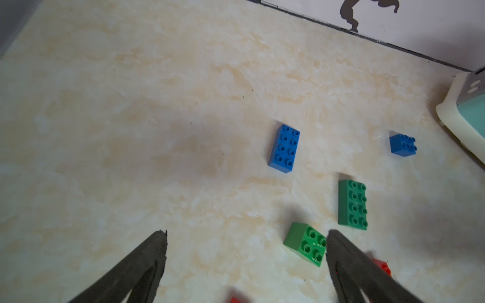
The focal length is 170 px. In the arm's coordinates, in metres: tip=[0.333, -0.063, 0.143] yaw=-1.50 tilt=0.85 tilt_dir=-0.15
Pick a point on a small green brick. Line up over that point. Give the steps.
Small green brick: at (305, 241)
Going straight down, the gripper lands at: (219, 226)
Error right in the picture ≈ 0.097 m
Error up in the picture ≈ -0.016 m
Picture right, in the arm's axes = (cos(yaw), sin(yaw)) = (cos(-1.50), sin(-1.50)) = (0.071, -0.997)
Picture up, in the arm's axes = (-sin(yaw), cos(yaw)) = (0.997, 0.071)
Move = error right × picture right + error up × picture up = 0.097 × (0.071, -0.997) + (-0.016) × (0.997, 0.071) = (-0.009, -0.098) m
Target = tip + move = (0.333, -0.063) + (-0.009, -0.098) = (0.324, -0.161) m
Length of the move = √((-0.009)² + (-0.098)²) = 0.098 m
Already lined up (within 0.02 m)? 0.098 ≥ 0.02, so no
